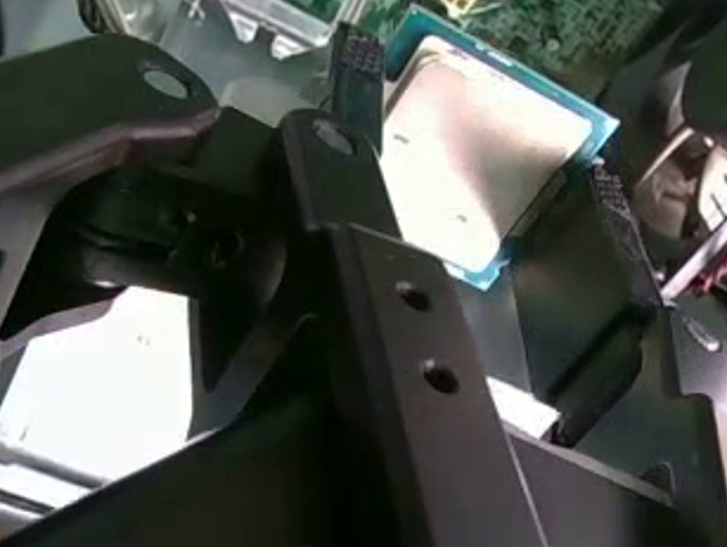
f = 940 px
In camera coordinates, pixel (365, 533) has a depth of 7.3 cm.
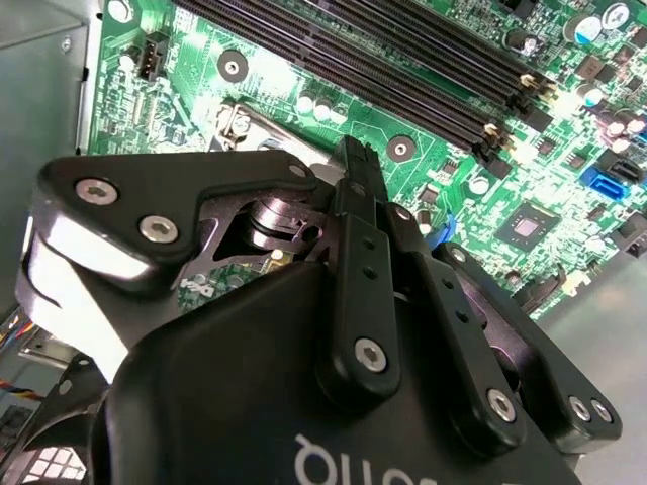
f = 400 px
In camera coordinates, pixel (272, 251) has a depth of 12.0 cm.
